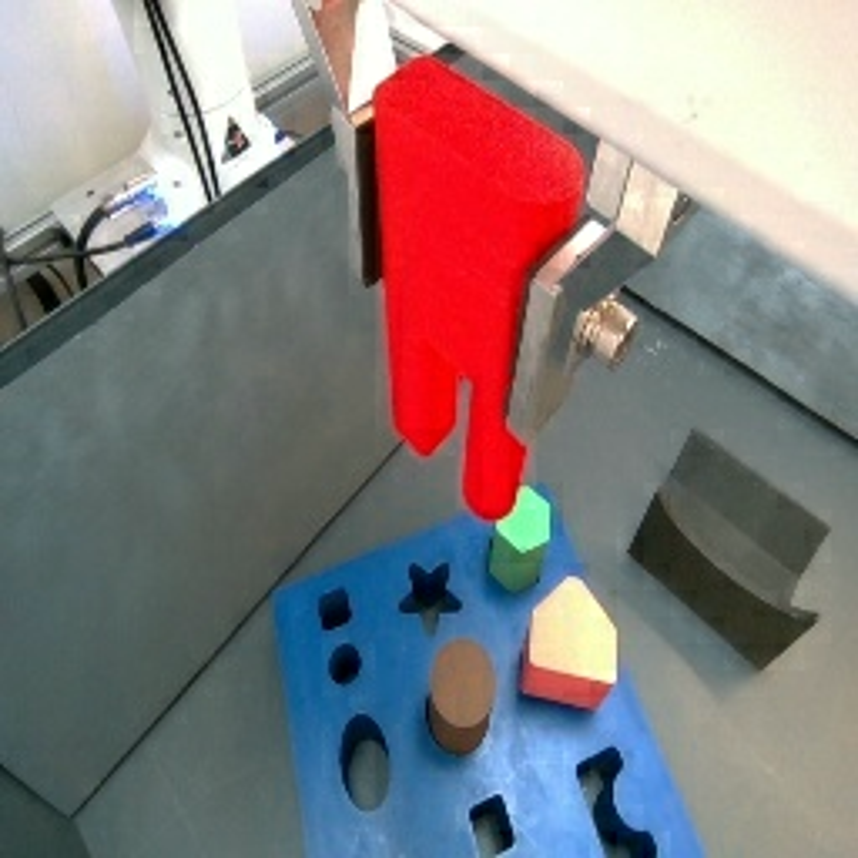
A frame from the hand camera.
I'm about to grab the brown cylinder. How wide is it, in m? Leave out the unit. 0.036
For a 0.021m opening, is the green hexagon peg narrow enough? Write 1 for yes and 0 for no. 0
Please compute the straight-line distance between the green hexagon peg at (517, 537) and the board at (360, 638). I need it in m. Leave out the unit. 0.126
